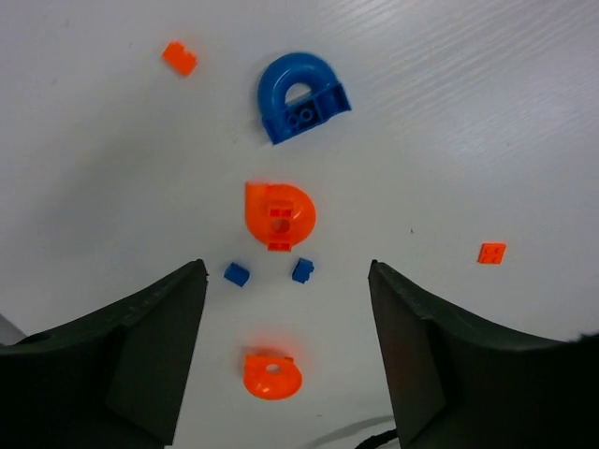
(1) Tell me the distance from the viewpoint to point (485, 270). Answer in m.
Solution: 0.272m
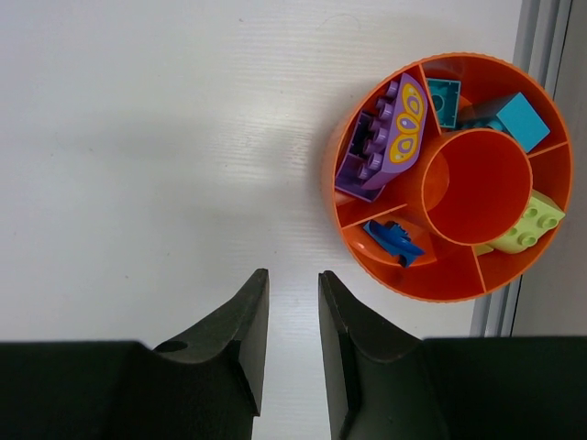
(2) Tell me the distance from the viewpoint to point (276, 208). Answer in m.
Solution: 0.304m
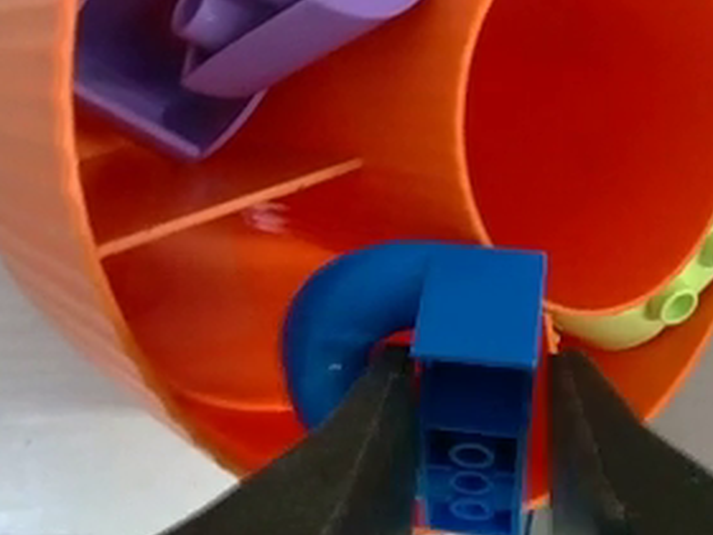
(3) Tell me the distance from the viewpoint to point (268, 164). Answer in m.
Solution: 0.160m
